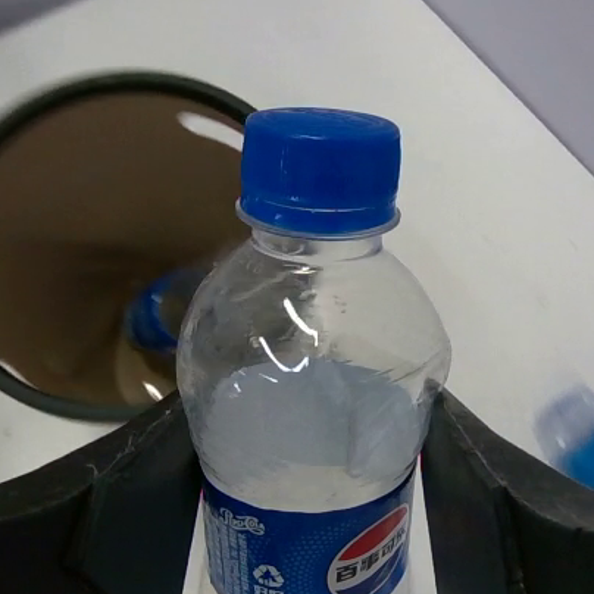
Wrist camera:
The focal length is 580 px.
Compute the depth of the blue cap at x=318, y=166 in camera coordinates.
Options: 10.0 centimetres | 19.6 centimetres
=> 10.0 centimetres
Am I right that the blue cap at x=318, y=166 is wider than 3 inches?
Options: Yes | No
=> No
